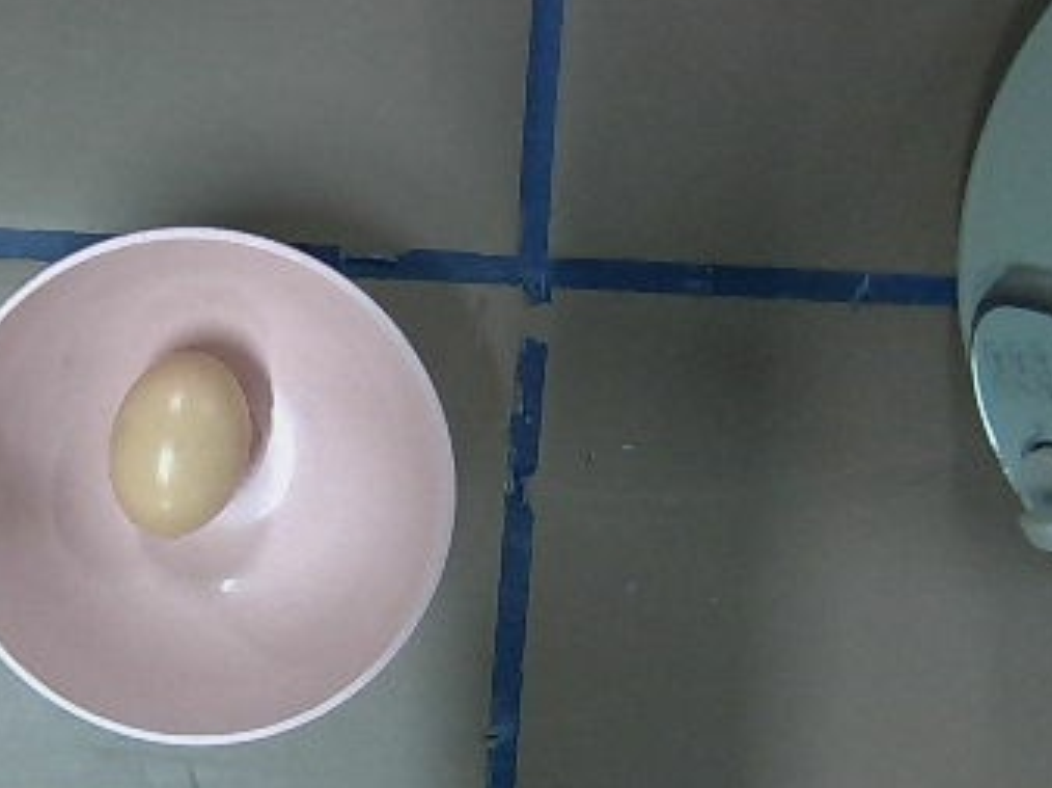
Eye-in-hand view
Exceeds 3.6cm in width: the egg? Yes.
